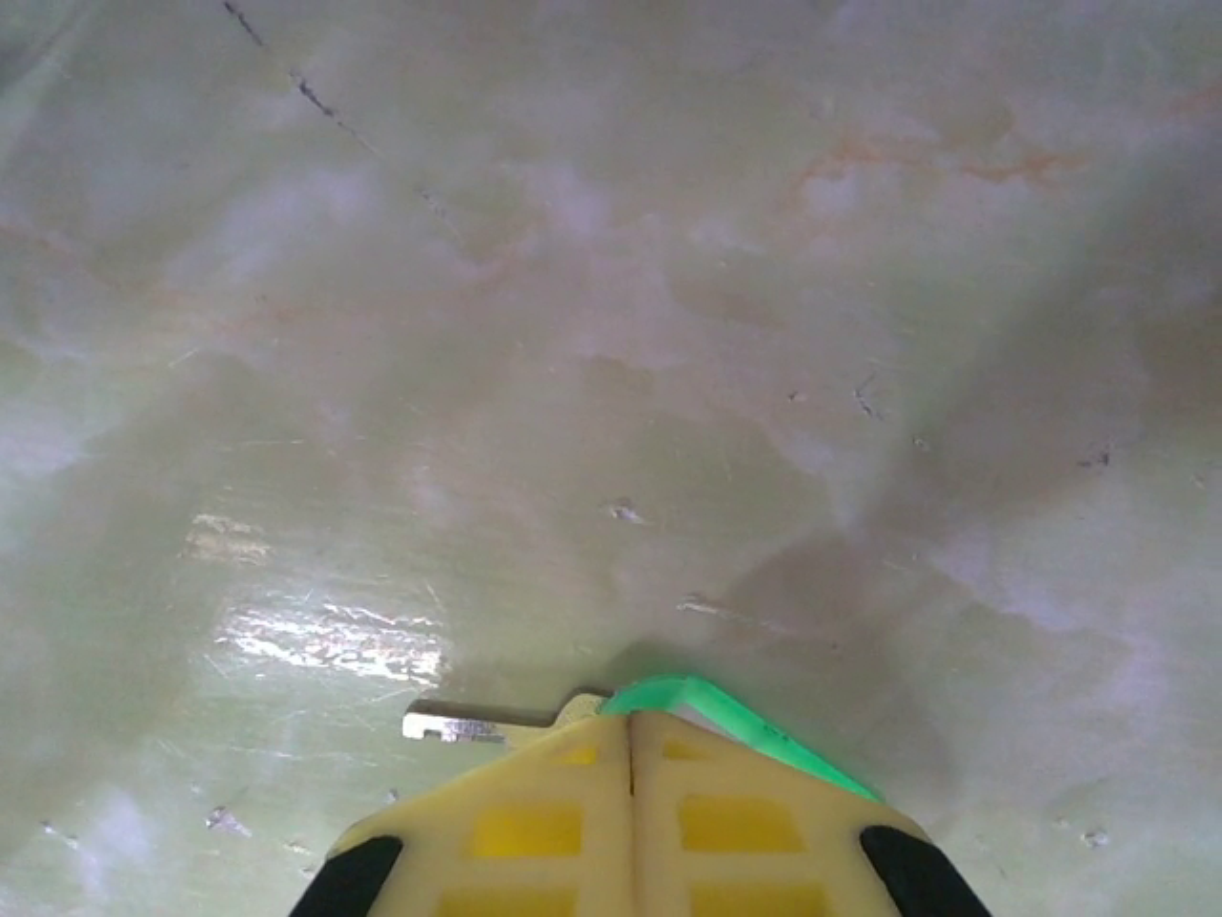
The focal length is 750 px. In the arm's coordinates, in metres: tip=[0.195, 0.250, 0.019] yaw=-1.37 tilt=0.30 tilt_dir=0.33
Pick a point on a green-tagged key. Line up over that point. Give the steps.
Green-tagged key: pixel (736, 717)
Where the gripper would land: (632, 714)
Error right in the image: about 0.014 m
Error up in the image: about 0.000 m
Image right, in the arm's axes = (cos(yaw), sin(yaw)) = (cos(-1.37), sin(-1.37)) = (0.199, -0.980)
Image up, in the arm's axes = (-sin(yaw), cos(yaw)) = (0.980, 0.199)
Move = error right * image right + error up * image up = 0.014 * (0.199, -0.980) + 0.000 * (0.980, 0.199) = (0.003, -0.014) m
Target = tip + move = (0.195, 0.250) + (0.003, -0.014) = (0.198, 0.236) m
Length of the move = sqrt(0.003^2 + (-0.014)^2) = 0.014 m
Lined up before the move (within 0.02 m)? 0.014 < 0.02, so yes
